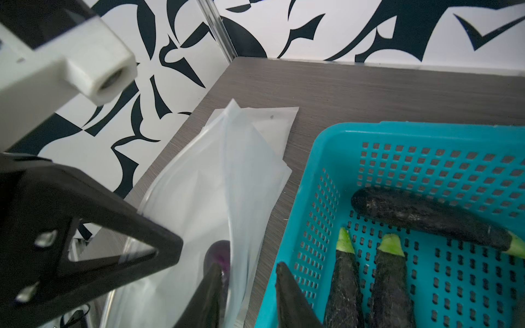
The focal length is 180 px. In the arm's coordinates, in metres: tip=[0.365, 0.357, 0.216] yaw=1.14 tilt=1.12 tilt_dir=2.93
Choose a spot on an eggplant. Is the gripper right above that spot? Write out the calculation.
Eggplant: pixel (402, 210)
Where the gripper would land: (314, 291)
Gap right in the picture ~ 0.115 m
Gap up in the picture ~ 0.070 m
Picture right, in the arm's axes = (cos(yaw), sin(yaw)) = (cos(1.14), sin(1.14)) = (0.418, 0.909)
Picture up, in the arm's axes = (-sin(yaw), cos(yaw)) = (-0.909, 0.418)
Move = gap right * picture right + gap up * picture up = 0.115 * (0.418, 0.909) + 0.070 * (-0.909, 0.418) = (-0.016, 0.134) m
Target = tip + move = (0.365, 0.357) + (-0.016, 0.134) = (0.349, 0.491) m
Length of the move = sqrt((-0.016)**2 + 0.134**2) = 0.135 m
Lined up (within 0.02 m)? 0.135 >= 0.02, so no
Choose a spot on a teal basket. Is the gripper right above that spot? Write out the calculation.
Teal basket: pixel (456, 164)
Where the gripper would land: (314, 291)
Gap right in the picture ~ 0.165 m
Gap up in the picture ~ 0.092 m
Picture right, in the arm's axes = (cos(yaw), sin(yaw)) = (cos(1.14), sin(1.14)) = (0.418, 0.909)
Picture up, in the arm's axes = (-sin(yaw), cos(yaw)) = (-0.909, 0.418)
Move = gap right * picture right + gap up * picture up = 0.165 * (0.418, 0.909) + 0.092 * (-0.909, 0.418) = (-0.015, 0.188) m
Target = tip + move = (0.365, 0.357) + (-0.015, 0.188) = (0.350, 0.545) m
Length of the move = sqrt((-0.015)**2 + 0.188**2) = 0.189 m
Lined up (within 0.02 m)? 0.189 >= 0.02, so no
